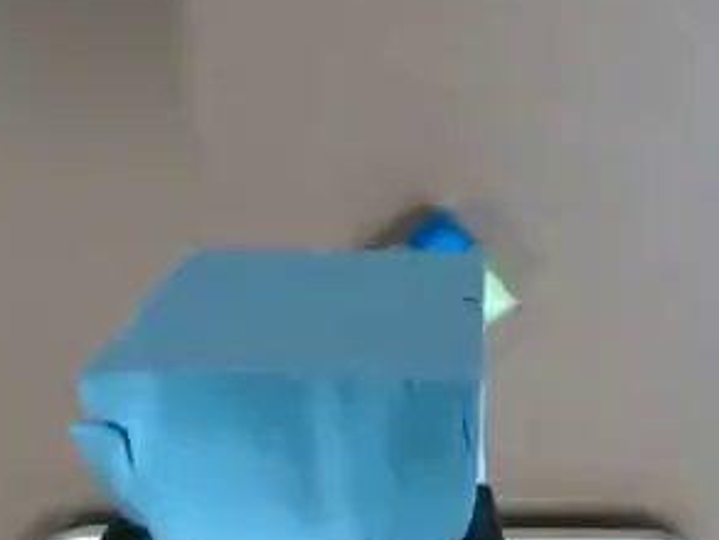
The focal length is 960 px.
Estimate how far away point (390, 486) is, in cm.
12.9
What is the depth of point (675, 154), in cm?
34.9
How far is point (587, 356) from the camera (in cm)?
38.1
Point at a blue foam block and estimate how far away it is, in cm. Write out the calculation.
Position in the image: (279, 415)
Edges: (112, 494), (473, 494)
Size in the image = 473 - 112 = 361 px
Physical size ≈ 5.0 cm
Distance from the camera = focal length * physical size / size in the image = 960 * 5.0 / 361 = 13.3 cm
